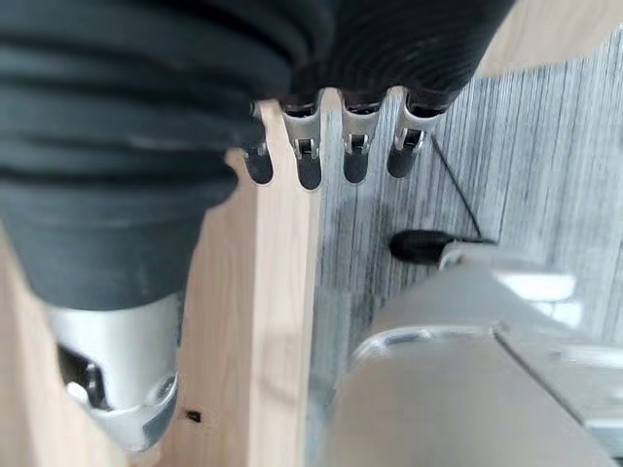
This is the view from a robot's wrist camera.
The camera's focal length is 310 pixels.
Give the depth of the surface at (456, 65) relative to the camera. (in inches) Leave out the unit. 3.0
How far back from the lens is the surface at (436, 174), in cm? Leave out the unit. 58.1
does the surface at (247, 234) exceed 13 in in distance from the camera yes
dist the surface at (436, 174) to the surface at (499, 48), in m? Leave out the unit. 0.209
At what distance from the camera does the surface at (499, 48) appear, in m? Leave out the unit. 0.431
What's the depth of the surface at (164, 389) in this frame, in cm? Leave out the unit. 6.7
